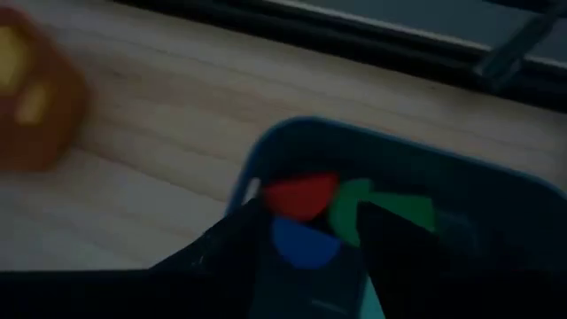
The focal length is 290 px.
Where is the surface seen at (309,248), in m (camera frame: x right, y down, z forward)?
(0.012, 0.046, 0.154)

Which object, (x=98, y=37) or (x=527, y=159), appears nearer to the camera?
(x=527, y=159)

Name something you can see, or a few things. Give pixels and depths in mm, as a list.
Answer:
- red block (301, 195): 161 mm
- teal bin (292, 128): 146 mm

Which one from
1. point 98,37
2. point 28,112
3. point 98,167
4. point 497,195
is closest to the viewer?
point 497,195

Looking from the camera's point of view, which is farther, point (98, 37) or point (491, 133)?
point (98, 37)

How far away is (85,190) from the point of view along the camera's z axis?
0.21 meters

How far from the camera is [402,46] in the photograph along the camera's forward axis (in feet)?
0.66

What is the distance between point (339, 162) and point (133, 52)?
0.19m

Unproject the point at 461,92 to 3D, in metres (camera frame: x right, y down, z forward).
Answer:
(0.124, -0.050, 0.204)

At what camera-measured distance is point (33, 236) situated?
200 millimetres

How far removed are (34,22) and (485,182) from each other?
0.36 metres

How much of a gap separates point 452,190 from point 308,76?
12.4 cm

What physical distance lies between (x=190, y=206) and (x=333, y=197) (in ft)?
0.32

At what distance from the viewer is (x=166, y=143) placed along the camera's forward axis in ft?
0.69

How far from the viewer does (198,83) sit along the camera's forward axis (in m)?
0.22

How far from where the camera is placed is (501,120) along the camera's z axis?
0.20 meters

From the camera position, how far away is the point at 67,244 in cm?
19.7

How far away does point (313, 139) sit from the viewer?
0.513ft
